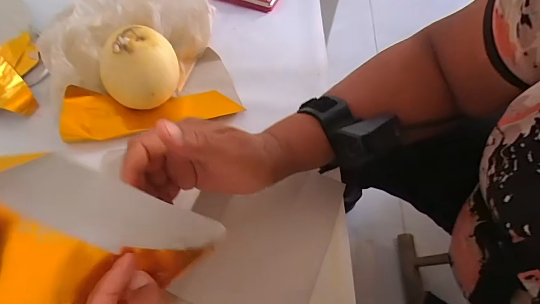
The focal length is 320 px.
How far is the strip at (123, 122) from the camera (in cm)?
37.5
